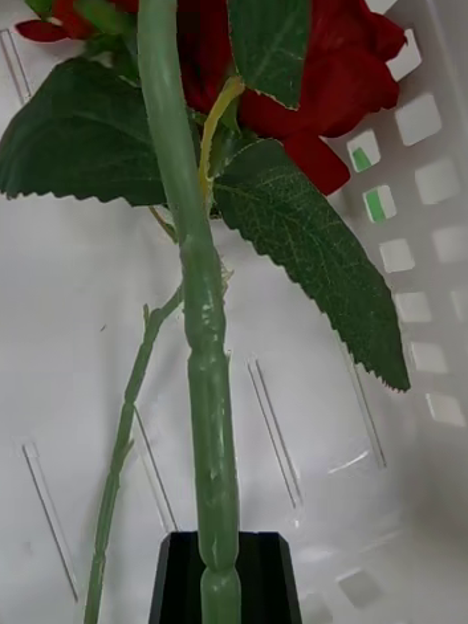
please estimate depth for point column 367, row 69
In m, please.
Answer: Around 0.173 m.
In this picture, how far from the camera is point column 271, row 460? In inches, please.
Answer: Around 9.7 in.
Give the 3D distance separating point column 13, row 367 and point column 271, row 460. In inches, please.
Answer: Around 4.9 in.
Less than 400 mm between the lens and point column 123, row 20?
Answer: Yes.
